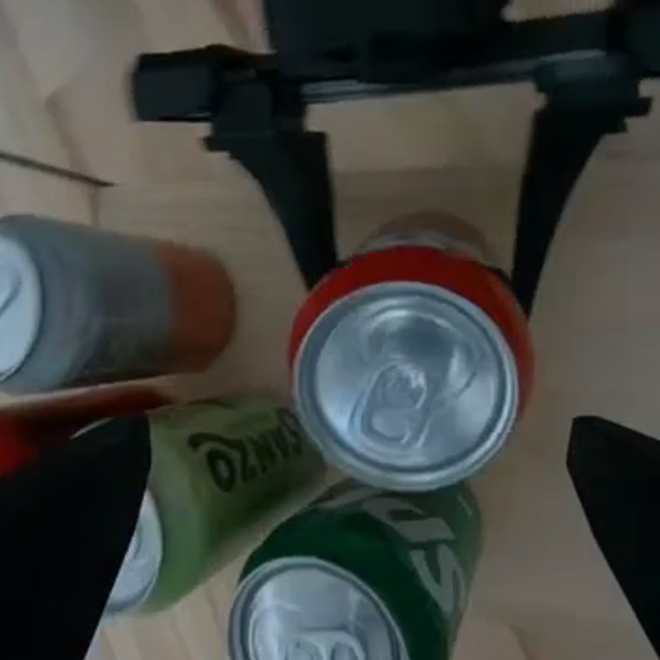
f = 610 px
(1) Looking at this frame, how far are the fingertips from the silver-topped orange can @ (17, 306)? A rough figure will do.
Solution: approx. 139 millimeters
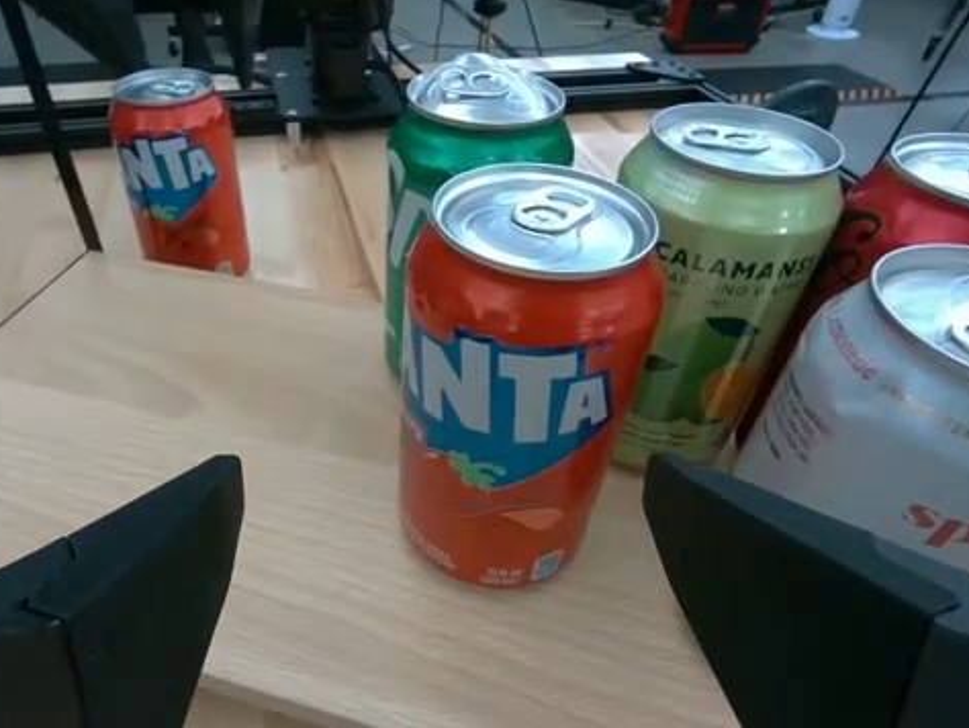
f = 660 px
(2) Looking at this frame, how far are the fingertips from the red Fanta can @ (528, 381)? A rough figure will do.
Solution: approx. 55 millimeters
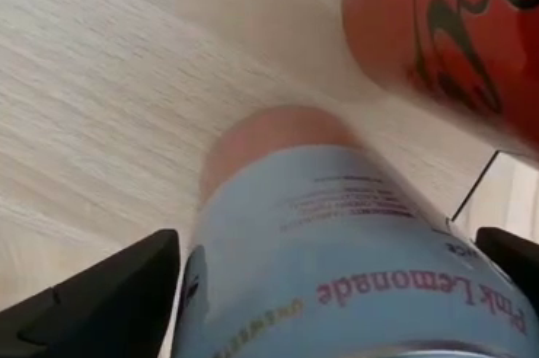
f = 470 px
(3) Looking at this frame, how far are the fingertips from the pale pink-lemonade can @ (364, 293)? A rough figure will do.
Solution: approx. 41 millimeters
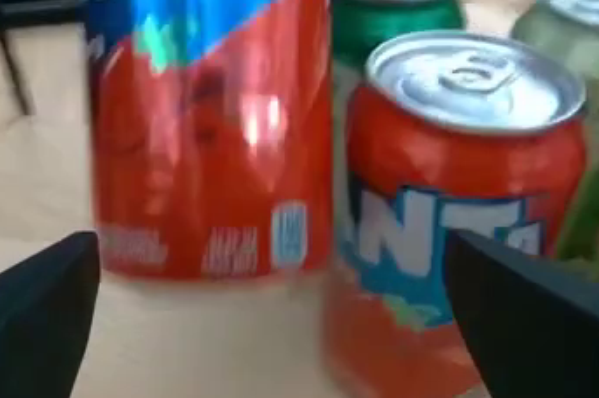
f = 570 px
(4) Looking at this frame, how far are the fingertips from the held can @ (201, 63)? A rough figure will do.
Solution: approx. 48 millimeters
